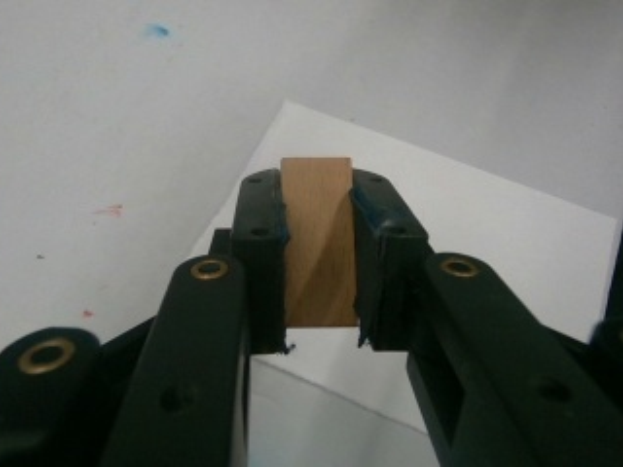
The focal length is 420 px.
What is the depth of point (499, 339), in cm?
6.1
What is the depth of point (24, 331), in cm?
16.0
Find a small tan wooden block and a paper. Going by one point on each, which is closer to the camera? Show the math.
Small tan wooden block: pixel (316, 179), depth ≈ 9.9 cm
Paper: pixel (544, 240), depth ≈ 16.8 cm
Depths: 9.9 < 16.8
Closer to the camera: small tan wooden block
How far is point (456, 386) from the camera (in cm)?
7.2
